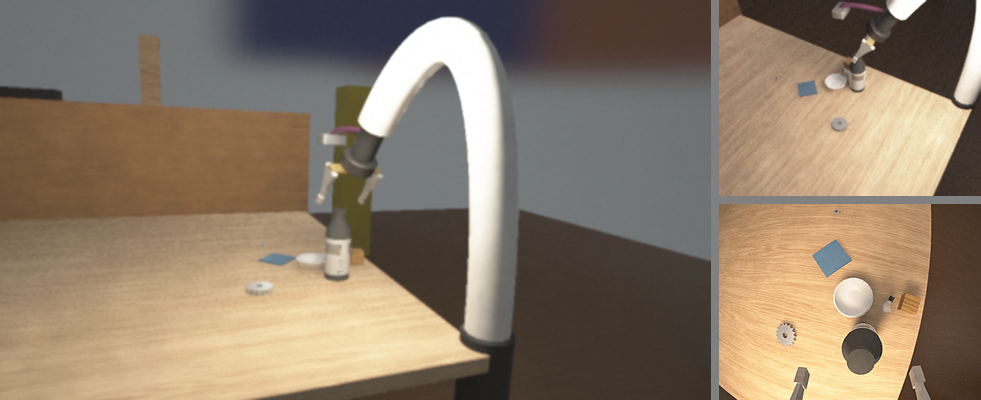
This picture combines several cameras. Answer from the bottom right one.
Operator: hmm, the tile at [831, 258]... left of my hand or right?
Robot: Left.
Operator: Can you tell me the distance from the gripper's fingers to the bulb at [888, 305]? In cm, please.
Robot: About 18.0 centimeters.
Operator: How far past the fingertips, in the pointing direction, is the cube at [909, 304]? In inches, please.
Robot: About 6.1 inches.
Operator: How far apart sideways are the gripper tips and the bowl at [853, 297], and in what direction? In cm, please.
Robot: 1.1 centimeters left.
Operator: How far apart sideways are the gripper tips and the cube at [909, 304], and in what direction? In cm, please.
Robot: 9.9 centimeters right.
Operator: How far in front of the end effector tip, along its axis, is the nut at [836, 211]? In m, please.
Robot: About 0.325 meters.
